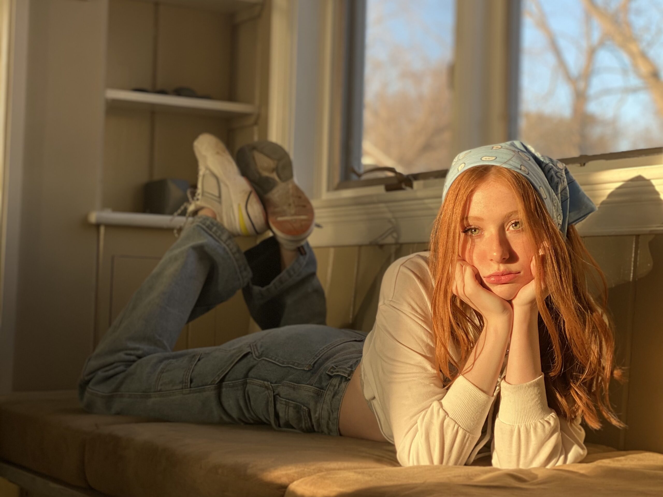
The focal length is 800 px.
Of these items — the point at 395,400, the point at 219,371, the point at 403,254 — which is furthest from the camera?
the point at 403,254

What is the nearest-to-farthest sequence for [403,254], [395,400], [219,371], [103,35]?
[395,400], [219,371], [403,254], [103,35]

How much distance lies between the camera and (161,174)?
2939mm

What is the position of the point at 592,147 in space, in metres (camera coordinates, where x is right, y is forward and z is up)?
(0.67, 2.05, 0.26)

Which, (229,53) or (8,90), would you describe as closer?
(8,90)

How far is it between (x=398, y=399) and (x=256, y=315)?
41.0 inches

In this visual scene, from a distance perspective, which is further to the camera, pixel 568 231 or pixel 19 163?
pixel 19 163

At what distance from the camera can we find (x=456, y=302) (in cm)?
143

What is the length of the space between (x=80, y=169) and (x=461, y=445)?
172 cm

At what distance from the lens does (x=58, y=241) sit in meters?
2.54

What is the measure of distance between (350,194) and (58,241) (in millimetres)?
943

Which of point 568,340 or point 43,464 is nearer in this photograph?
point 568,340

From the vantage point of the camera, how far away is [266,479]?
1216 mm

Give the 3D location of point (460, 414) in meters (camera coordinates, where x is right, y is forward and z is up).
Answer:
(0.21, 1.30, -0.27)

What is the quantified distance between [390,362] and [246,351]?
514 millimetres

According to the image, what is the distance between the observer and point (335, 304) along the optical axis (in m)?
2.45

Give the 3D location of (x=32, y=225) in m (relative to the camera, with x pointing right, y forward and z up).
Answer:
(-0.93, 2.49, 0.07)

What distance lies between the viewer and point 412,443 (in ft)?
4.34

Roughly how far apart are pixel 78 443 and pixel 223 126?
1588mm

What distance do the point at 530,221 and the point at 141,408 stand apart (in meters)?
1.05

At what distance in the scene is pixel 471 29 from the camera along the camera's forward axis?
90.8 inches

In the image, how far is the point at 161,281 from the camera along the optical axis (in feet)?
6.70

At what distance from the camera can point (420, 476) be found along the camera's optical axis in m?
1.18
